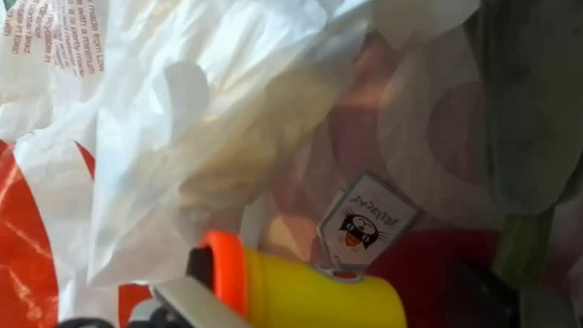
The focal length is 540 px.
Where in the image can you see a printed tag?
(368, 223)

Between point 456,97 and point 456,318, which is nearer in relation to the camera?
point 456,318

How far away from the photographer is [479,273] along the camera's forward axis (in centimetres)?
15.0

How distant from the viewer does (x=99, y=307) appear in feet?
0.56

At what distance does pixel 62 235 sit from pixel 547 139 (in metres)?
0.16

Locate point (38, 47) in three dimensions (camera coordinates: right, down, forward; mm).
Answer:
(-123, -57, 253)

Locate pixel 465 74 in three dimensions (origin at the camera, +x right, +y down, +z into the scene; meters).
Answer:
(0.068, -0.035, 0.224)

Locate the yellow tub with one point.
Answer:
[332, 319]

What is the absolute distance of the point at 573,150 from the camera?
17.6 centimetres

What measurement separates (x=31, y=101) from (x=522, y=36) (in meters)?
0.21

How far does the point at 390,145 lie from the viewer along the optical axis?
252mm

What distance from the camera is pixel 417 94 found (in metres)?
0.24

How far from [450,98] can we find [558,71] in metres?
0.07

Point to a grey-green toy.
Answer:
(554, 80)

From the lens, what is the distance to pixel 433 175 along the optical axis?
25.0 centimetres

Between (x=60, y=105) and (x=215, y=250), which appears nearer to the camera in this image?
(x=215, y=250)

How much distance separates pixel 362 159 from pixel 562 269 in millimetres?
95

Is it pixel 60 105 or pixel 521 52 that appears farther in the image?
pixel 60 105

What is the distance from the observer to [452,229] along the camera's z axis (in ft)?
0.81

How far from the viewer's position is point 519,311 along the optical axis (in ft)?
0.43
